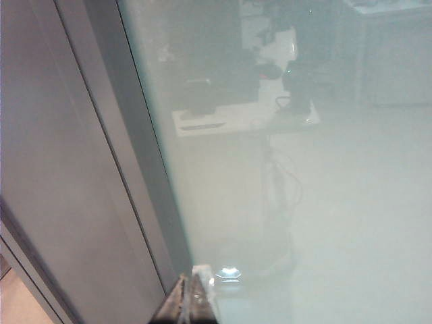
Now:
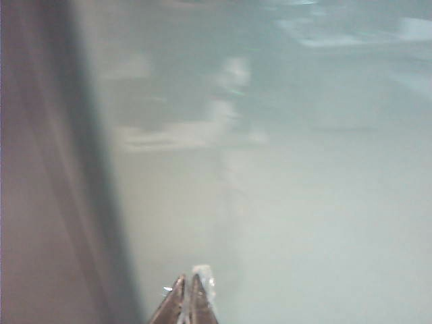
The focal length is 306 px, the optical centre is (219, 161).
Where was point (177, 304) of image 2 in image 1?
on the gripper
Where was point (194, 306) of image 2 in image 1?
on the gripper
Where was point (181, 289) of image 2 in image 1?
on the gripper
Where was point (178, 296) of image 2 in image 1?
on the gripper
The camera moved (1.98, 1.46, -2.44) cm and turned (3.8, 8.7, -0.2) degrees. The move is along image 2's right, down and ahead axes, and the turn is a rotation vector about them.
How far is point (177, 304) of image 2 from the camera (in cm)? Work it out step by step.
In image 1: it moves with the camera, so can't triangulate
Depth ≈ 8.2 cm
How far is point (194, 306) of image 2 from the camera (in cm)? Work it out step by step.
In image 1: it moves with the camera, so can't triangulate
Depth ≈ 8.1 cm
